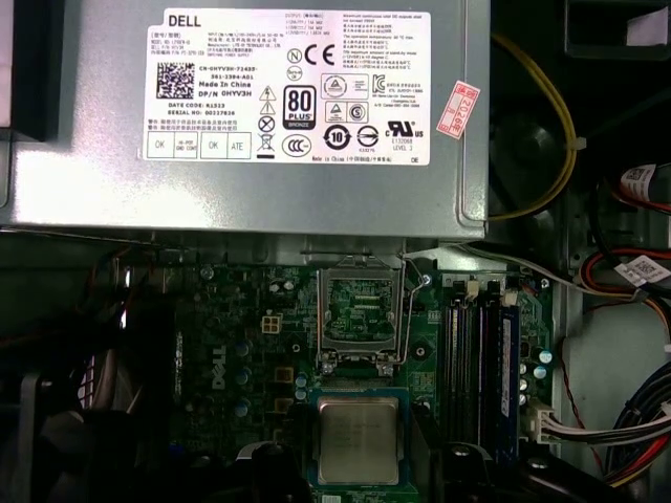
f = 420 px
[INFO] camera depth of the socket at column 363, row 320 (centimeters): 25.2
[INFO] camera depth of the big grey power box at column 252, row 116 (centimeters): 11.2
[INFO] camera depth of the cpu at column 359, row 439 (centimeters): 15.0
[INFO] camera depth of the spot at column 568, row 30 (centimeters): 11.6
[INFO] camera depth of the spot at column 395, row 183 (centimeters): 11.2
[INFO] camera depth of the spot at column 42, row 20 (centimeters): 11.0
